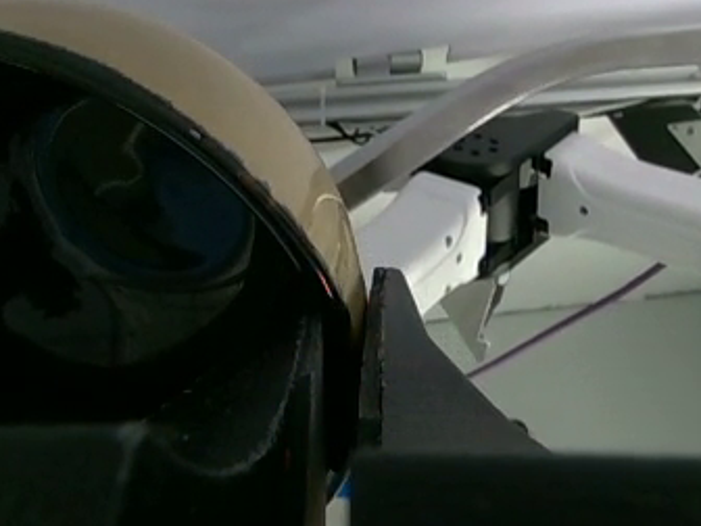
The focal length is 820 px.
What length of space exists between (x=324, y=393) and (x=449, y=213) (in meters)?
0.432

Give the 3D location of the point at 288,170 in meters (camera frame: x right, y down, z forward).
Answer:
(-0.009, -0.014, 0.118)

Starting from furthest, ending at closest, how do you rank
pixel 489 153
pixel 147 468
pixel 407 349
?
pixel 489 153 > pixel 407 349 > pixel 147 468

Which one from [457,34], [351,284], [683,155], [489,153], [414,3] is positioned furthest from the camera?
[683,155]

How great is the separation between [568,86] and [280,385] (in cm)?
70.8

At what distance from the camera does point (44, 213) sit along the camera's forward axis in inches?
6.69

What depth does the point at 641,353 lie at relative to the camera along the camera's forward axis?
153.1cm

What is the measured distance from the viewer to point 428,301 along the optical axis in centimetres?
50.1

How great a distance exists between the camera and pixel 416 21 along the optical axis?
661 millimetres

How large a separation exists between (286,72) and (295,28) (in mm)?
78

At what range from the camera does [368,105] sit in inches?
28.76

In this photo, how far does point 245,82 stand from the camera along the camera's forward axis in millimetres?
126

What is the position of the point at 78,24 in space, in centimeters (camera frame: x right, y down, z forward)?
(-3.7, -3.3, 11.0)

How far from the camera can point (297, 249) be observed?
0.367ft

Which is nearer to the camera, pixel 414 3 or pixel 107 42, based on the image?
pixel 107 42

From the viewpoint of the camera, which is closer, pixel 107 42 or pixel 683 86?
pixel 107 42

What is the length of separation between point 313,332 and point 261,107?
0.038 m

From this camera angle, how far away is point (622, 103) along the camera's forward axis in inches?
29.84

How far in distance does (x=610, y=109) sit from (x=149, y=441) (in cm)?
79.0

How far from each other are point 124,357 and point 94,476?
0.146 metres

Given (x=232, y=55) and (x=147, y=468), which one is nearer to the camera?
(x=147, y=468)

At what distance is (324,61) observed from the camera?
0.712 m

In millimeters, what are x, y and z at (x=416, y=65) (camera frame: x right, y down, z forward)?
(60, -181, 734)
